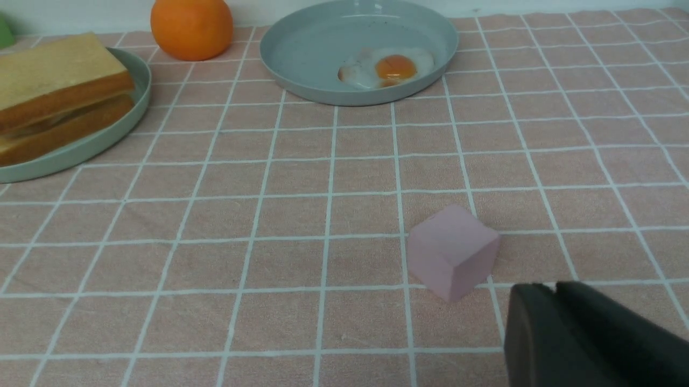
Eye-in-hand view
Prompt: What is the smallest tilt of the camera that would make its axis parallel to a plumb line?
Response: 47 degrees

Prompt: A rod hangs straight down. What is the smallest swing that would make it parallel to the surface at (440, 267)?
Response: 0 degrees

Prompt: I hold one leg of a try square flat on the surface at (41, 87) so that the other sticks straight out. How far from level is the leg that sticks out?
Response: 86 degrees

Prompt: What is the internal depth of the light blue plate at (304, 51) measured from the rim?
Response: 15 mm

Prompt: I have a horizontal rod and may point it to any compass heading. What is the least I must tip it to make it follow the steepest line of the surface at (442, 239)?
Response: 1 degree

